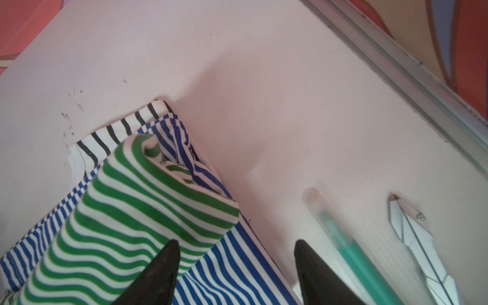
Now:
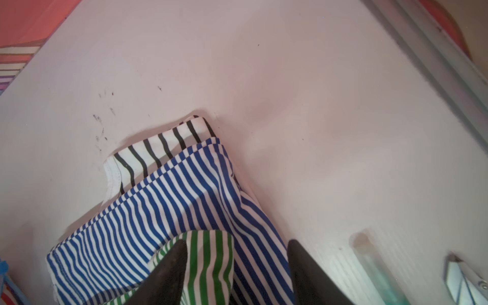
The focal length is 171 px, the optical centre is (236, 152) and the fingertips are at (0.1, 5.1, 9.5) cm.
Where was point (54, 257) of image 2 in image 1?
[8, 260]
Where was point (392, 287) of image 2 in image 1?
[341, 232]
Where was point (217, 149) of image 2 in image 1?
[174, 122]
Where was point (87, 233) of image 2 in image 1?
[45, 227]
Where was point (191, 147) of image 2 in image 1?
[149, 123]
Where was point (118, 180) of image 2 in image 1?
[81, 170]
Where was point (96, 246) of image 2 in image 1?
[53, 238]
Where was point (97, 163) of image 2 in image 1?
[63, 158]
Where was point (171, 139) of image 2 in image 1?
[134, 123]
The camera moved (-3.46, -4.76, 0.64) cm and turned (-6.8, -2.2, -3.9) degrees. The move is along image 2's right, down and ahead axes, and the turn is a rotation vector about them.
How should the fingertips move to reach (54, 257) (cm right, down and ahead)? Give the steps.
In image 1: (8, 260)
Lens distortion: small
With the camera's turn undone = (8, 260) rotated by (6.8, 2.2, 3.9) degrees = (32, 216)
Parallax in y = 216 - 257 = -41 px
Pixels from centre = 216 - 152 = 64 px
Depth = (focal length · move down - pixels from centre · move ahead) / parallax = (171 · (-4.76) - 64 · 0.64) / (-41) = (-813.96 - 40.96) / (-41) = -854.92 / (-41) = 20.9 cm
Right of the camera ≈ -22.3 cm
Down from the camera ≈ 12.1 cm
From the fingertips = (right, down, depth) - fingertips = (-22.3, 12.1, 20.9) - (0.1, 5.1, 9.5) = (-22.4, 7.0, 11.4) cm
Between the fingers? no
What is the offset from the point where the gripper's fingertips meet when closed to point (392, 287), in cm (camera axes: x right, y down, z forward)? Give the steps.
In image 1: (341, 232)
Lens distortion: small
With the camera's turn undone = (341, 232) rotated by (6.8, 2.2, 3.9) degrees = (340, 217)
Parallax in y = 217 - 287 = -70 px
Pixels from centre = 217 - 152 = 65 px
Depth = (focal length · move down - pixels from centre · move ahead) / parallax = (171 · (-4.76) - 65 · 0.64) / (-70) = (-813.96 - 41.6) / (-70) = -855.56 / (-70) = 12.2 cm
Right of the camera ≈ 11.2 cm
Down from the camera ≈ 9.0 cm
From the fingertips = (right, down, depth) - fingertips = (11.2, 9.0, 12.2) - (0.1, 5.1, 9.5) = (11.1, 3.9, 2.7) cm
Between the fingers? no
